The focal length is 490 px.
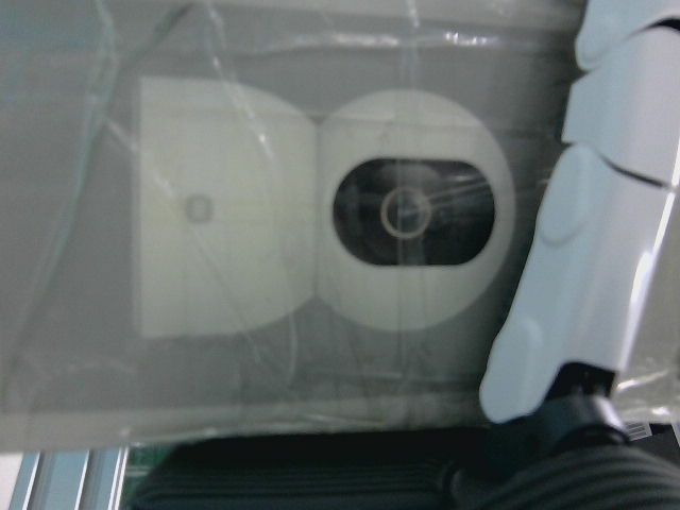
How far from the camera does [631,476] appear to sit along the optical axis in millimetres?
168

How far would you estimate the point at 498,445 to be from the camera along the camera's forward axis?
0.740 ft

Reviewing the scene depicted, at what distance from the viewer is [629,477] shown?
167 millimetres

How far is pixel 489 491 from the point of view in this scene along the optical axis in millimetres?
202

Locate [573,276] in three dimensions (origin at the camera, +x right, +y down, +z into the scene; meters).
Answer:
(0.121, 0.010, 0.258)

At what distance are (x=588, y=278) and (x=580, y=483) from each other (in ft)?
0.394

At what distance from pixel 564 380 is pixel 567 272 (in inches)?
2.23

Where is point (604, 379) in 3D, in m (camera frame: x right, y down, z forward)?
(0.131, 0.060, 0.245)

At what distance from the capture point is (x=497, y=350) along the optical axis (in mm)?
274

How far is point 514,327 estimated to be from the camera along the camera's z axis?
0.266 m

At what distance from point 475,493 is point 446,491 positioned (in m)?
0.013

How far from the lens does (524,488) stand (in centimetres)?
18.3

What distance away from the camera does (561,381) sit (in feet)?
0.776

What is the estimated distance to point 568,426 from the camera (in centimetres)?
20.4

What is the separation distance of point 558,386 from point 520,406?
2.2cm

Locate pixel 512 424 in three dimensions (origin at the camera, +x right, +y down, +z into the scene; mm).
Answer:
(79, 77, 228)
